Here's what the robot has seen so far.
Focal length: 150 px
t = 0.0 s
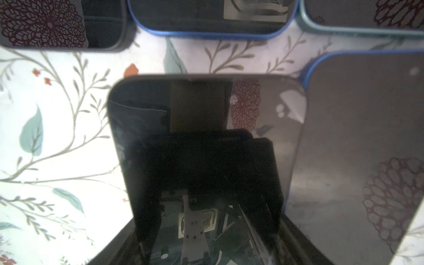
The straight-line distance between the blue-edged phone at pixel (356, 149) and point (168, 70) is 4.1 in.
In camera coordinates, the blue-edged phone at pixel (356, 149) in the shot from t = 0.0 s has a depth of 3.0 in.
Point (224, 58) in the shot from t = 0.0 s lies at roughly 2.9 in from the camera.
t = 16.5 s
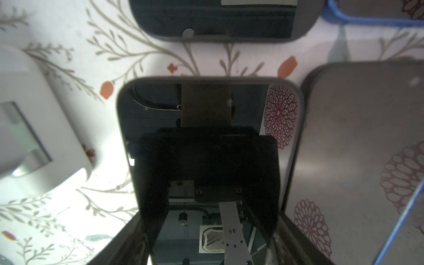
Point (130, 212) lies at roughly 3.8 in from the camera.
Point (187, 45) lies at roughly 2.5 in from the camera.
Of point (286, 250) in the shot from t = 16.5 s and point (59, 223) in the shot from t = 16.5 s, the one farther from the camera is point (59, 223) in the shot from t = 16.5 s.
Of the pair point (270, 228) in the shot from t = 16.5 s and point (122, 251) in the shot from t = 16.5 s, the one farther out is point (270, 228) in the shot from t = 16.5 s.
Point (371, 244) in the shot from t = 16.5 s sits 4.0 in from the camera.
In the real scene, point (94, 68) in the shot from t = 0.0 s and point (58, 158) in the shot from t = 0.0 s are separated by 2.4 in, point to point.
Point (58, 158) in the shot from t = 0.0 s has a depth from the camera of 3.7 in.
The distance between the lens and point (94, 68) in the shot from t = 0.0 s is 3.0 in.
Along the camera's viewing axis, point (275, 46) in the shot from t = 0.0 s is 2.8 in out.
